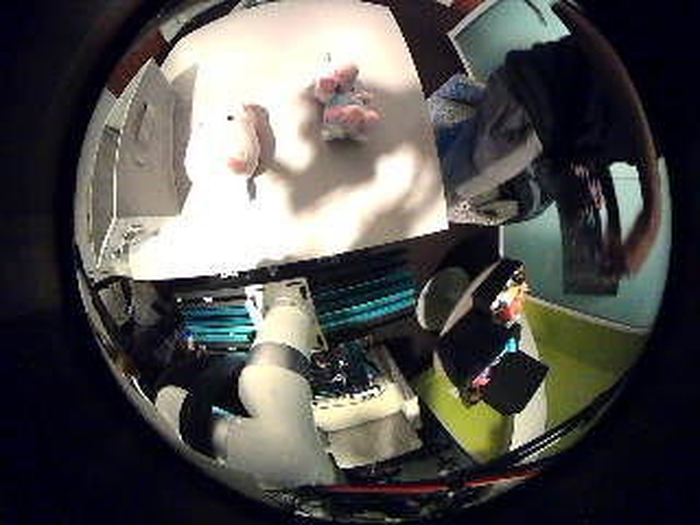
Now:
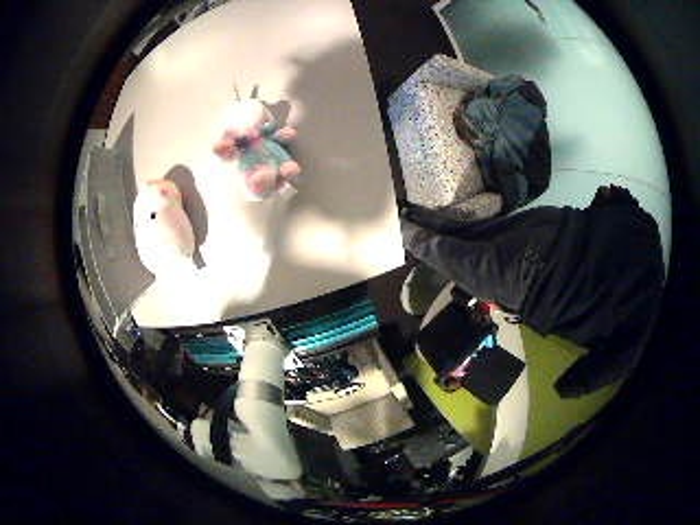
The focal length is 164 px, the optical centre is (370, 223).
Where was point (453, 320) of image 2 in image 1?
[478, 322]
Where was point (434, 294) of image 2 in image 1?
[449, 308]
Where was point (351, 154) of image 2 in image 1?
[407, 126]
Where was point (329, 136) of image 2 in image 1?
[391, 110]
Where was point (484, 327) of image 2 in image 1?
[508, 328]
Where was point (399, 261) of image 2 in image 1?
[443, 226]
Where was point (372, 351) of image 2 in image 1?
[384, 363]
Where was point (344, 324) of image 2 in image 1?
[382, 297]
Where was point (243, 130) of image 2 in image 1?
[342, 79]
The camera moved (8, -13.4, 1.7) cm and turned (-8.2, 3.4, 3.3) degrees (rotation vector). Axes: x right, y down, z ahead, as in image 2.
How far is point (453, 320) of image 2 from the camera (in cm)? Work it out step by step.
In image 1: (478, 322)
Lens distortion: too large to triangulate
Depth by eye ≈ 74.6 cm
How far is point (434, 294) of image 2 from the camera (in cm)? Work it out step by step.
In image 1: (449, 308)
Lens distortion: too large to triangulate
Depth by eye ≈ 146.4 cm
